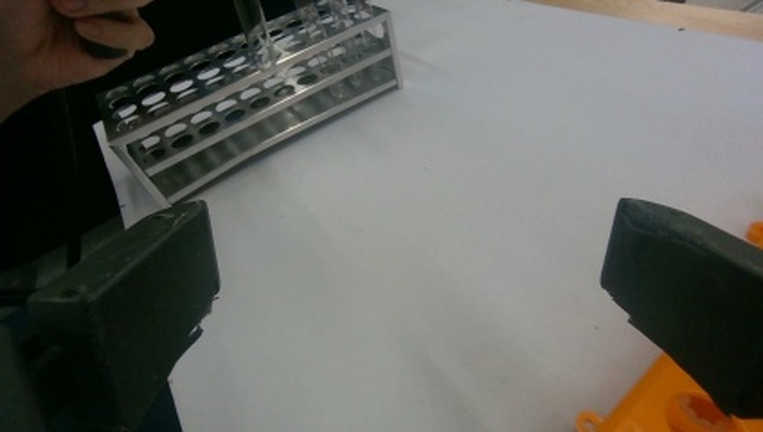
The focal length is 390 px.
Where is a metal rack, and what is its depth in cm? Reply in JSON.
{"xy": [202, 128], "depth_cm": 32.1}
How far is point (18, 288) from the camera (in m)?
1.192
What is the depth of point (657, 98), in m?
0.297
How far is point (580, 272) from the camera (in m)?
0.210
